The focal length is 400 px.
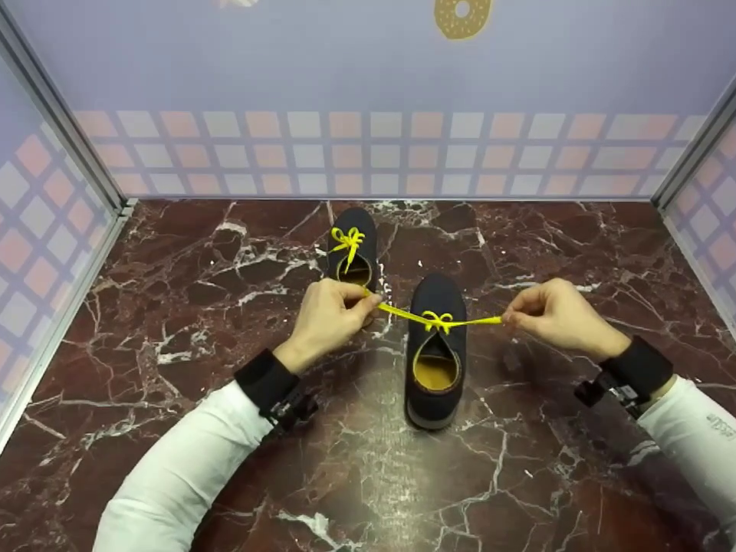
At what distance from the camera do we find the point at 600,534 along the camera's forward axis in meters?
0.481

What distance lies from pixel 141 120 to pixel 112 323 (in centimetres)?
38.0

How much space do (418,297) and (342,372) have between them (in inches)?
6.75

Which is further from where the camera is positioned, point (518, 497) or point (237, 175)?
point (237, 175)

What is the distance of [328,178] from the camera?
86.8 cm

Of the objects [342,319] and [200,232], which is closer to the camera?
[342,319]

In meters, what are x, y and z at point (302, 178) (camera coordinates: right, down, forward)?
(-0.139, -0.209, 0.871)

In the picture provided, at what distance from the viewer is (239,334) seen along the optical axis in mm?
667

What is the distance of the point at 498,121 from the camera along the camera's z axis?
766 millimetres

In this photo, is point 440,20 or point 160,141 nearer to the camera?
point 440,20

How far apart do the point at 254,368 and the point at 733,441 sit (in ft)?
1.709

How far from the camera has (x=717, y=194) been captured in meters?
0.759

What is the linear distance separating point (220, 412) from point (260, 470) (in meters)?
0.138

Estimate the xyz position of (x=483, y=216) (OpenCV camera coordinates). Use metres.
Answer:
(0.241, -0.124, 0.833)

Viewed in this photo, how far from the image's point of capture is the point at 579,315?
49.7 cm

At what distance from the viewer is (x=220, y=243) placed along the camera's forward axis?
79.3 centimetres

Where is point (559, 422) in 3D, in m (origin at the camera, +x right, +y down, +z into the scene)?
(0.280, 0.213, 0.570)

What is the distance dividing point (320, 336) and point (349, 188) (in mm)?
466

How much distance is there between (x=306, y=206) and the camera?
0.865 m

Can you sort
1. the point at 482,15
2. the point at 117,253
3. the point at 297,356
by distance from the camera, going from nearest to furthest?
the point at 297,356
the point at 482,15
the point at 117,253

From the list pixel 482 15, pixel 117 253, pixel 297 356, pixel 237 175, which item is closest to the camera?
pixel 297 356

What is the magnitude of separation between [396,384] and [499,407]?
0.508 ft

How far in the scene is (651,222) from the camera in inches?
32.23
